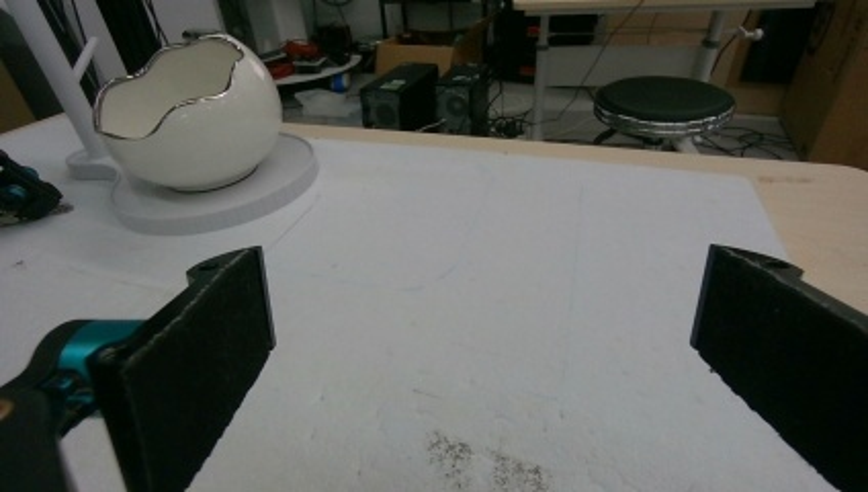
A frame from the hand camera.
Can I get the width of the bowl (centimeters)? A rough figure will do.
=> About 12 centimetres
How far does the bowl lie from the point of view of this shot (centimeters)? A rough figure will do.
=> About 29 centimetres
